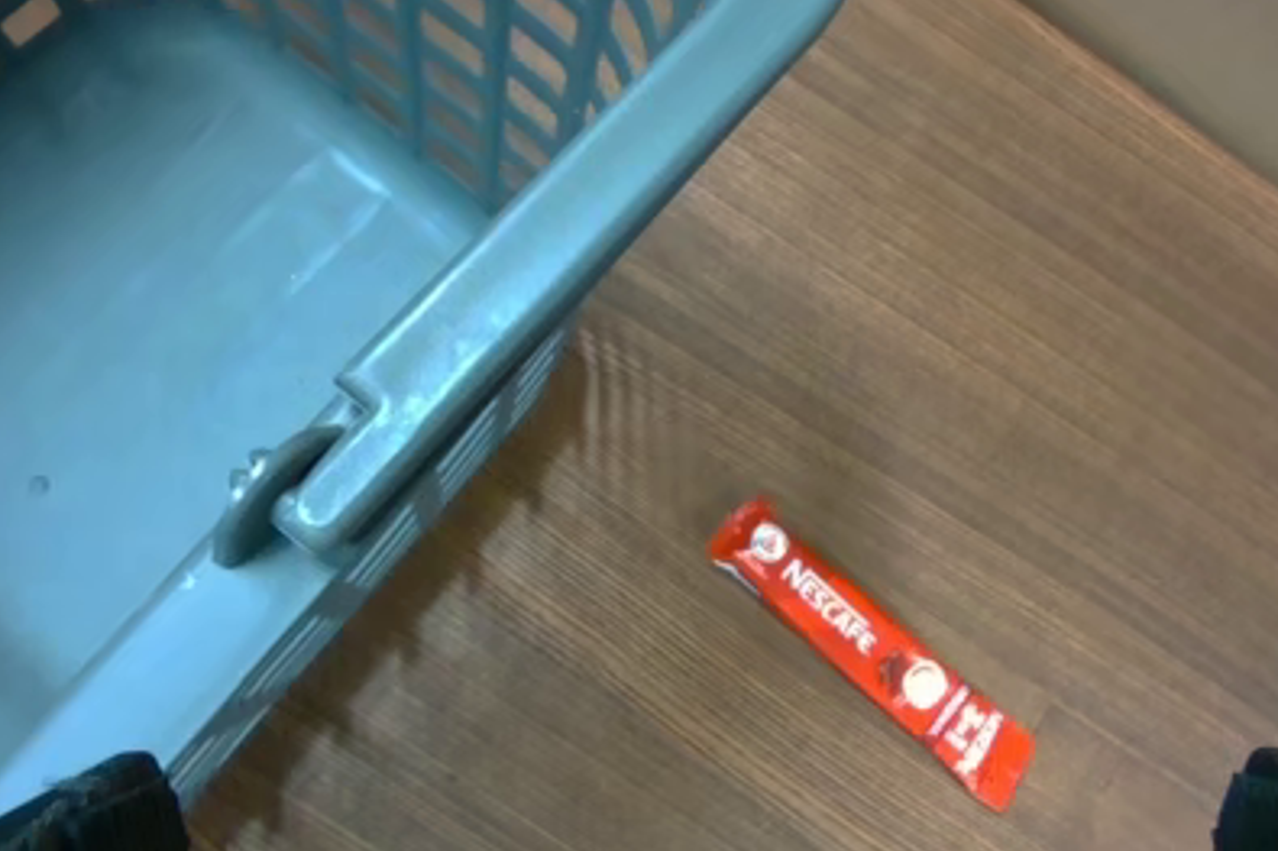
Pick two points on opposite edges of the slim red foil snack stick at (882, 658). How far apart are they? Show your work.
True size ≈ 15.6 cm
Edge pixels: (728, 520), (1017, 778)
Apparent size = √((1017 − 728)² + (778 − 520)²) = 387 px
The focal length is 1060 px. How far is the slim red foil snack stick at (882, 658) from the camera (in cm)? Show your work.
Depth = focal length × true size ÷ apparent size = 1060 × 15.6 ÷ 387 = 42.7 cm
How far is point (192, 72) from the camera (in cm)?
42.2
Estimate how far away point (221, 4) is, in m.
0.414
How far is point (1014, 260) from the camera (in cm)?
48.7
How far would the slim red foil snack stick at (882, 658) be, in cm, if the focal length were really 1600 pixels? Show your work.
Depth = focal length × true size ÷ apparent size = 1600 × 15.6 ÷ 387 = 64.5 cm
